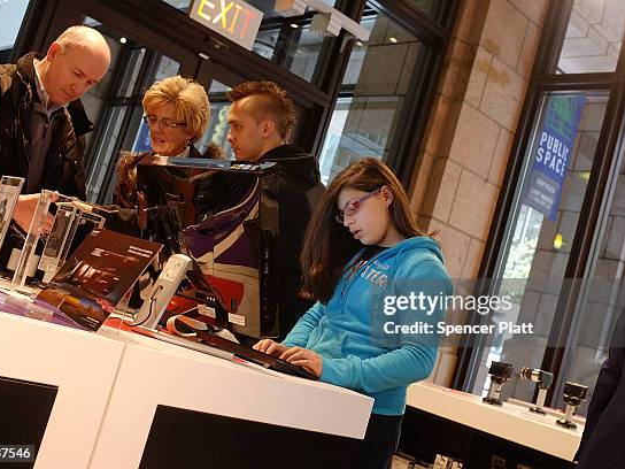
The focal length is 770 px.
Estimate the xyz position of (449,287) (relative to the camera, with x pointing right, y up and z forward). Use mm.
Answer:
(287, -112, 1619)

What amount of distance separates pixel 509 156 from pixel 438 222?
89 centimetres

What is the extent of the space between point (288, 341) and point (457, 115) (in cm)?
359

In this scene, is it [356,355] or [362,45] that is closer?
[356,355]

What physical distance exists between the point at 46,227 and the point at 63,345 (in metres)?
0.72

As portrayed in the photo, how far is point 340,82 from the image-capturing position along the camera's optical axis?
15.8 feet

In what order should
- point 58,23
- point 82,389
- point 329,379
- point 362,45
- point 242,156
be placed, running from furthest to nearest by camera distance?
1. point 362,45
2. point 58,23
3. point 242,156
4. point 329,379
5. point 82,389

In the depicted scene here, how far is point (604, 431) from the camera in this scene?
154cm

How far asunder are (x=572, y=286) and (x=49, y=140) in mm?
3540

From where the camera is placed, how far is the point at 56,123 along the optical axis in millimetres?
2391

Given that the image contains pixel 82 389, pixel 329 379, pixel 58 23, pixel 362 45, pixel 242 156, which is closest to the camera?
pixel 82 389

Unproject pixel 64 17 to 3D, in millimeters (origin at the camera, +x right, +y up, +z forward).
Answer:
(-1124, 983, 3498)

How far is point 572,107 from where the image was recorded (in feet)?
17.5

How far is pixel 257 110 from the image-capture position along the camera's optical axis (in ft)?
7.46

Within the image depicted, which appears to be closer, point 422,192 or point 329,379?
point 329,379

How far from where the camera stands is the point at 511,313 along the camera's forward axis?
4430mm

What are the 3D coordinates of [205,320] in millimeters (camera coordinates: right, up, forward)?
(-207, -165, 1490)

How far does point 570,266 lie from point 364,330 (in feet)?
12.1

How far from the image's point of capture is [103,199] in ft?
12.2

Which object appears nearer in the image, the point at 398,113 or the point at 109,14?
the point at 109,14

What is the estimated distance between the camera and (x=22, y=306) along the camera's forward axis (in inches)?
42.1

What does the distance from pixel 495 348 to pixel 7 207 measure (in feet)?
12.9

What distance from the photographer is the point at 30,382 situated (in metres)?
0.88
